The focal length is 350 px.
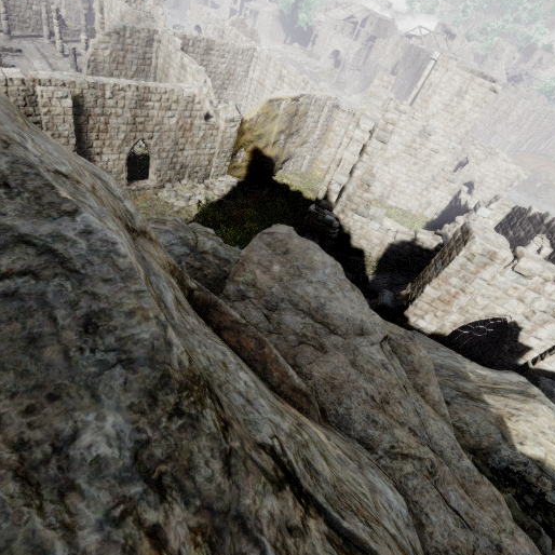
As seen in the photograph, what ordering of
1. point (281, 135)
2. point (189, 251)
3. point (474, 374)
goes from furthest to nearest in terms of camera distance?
point (281, 135) → point (474, 374) → point (189, 251)

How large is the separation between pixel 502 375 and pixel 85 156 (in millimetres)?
20093

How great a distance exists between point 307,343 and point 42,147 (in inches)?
122

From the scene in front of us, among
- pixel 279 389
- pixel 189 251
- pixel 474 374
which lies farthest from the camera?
pixel 474 374

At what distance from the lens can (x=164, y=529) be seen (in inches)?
39.3

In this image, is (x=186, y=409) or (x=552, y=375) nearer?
(x=186, y=409)

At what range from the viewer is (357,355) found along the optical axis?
13.6 feet

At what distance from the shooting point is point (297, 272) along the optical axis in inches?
203

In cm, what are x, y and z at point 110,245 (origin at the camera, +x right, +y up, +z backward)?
(-73, 14, -146)

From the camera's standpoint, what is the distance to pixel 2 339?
3.58 ft

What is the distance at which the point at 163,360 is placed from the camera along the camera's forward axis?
1331 mm

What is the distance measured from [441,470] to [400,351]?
1.88 meters

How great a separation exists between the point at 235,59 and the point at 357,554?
117ft

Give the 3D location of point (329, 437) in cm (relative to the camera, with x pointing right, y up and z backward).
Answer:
(40, -126, -270)

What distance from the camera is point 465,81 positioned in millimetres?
28326

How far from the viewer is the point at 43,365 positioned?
1099mm

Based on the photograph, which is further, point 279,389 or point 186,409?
point 279,389

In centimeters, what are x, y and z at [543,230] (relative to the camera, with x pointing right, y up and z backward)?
(1174, 205, -1612)

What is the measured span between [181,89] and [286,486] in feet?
70.4

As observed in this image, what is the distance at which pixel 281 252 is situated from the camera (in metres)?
5.52

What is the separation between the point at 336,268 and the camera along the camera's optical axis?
5423 millimetres

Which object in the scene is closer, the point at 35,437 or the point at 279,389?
the point at 35,437

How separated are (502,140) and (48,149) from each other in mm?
63163
